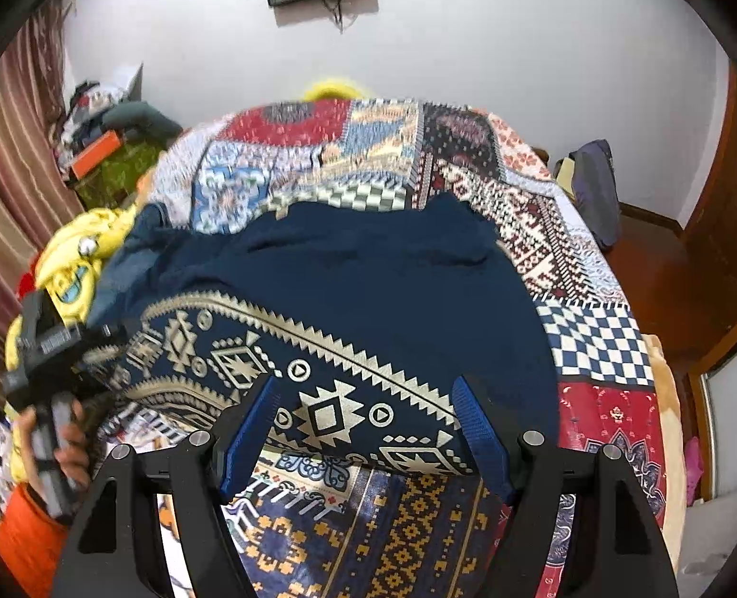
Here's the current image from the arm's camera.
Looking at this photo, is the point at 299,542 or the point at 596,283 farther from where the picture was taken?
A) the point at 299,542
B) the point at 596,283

B)

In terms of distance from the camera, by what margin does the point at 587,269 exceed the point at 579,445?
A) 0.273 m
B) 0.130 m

B)

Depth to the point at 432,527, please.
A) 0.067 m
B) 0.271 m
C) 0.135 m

C)

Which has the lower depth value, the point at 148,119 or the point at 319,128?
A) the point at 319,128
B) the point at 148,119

A)

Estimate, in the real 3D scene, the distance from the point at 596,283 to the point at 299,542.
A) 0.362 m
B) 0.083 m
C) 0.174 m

A)

